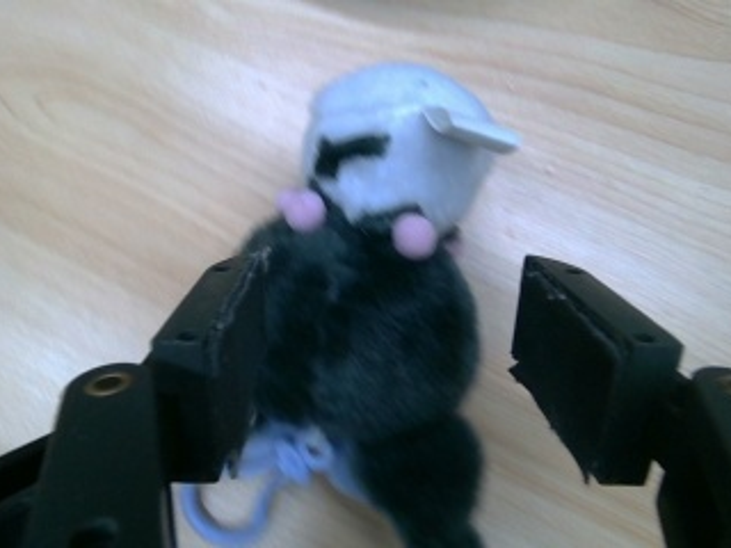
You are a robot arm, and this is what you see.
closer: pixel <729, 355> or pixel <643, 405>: pixel <643, 405>
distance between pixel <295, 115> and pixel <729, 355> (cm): 16.3
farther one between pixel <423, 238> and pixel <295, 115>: pixel <295, 115>
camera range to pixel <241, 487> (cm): 15.0
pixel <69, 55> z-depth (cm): 17.9
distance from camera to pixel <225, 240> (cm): 16.6
